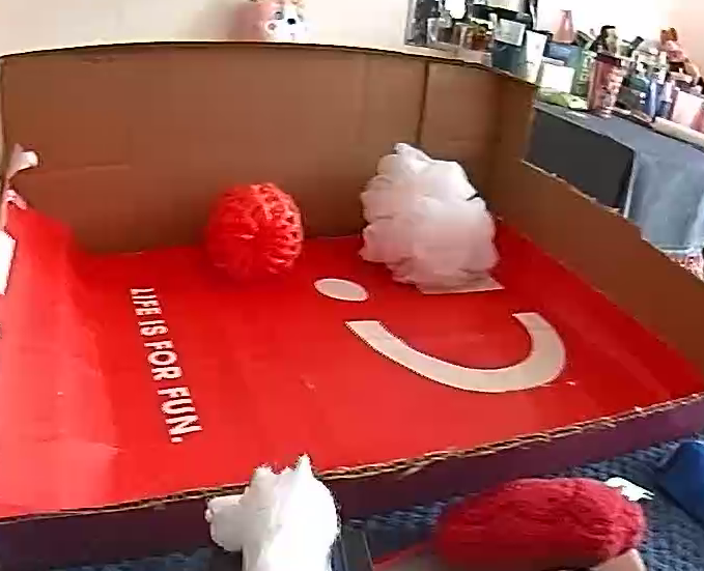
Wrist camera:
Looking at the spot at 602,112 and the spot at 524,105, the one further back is the spot at 602,112.
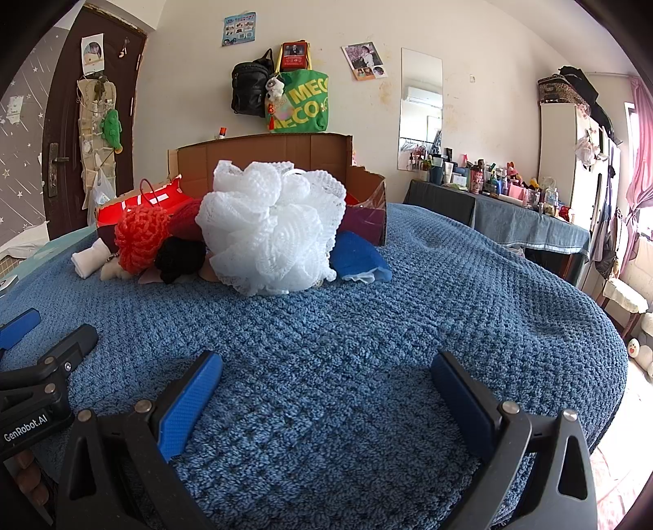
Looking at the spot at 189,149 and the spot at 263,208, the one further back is the spot at 189,149.
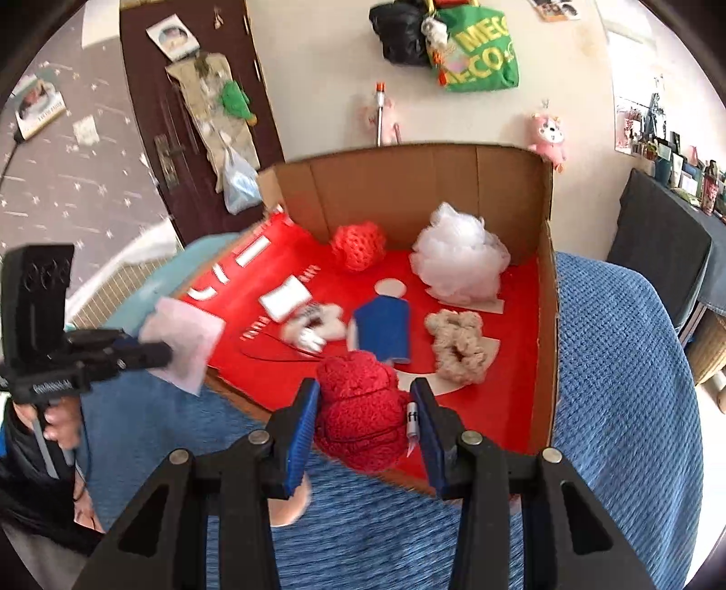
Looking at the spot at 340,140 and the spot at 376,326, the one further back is the spot at 340,140.
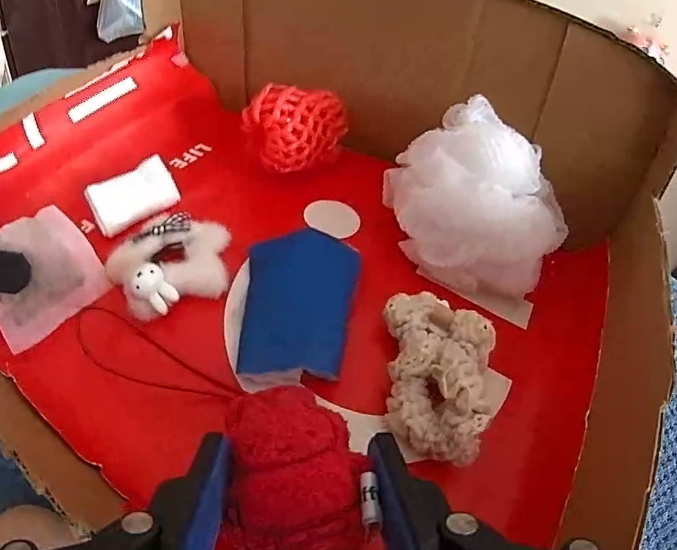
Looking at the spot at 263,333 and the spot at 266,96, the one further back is the spot at 266,96.
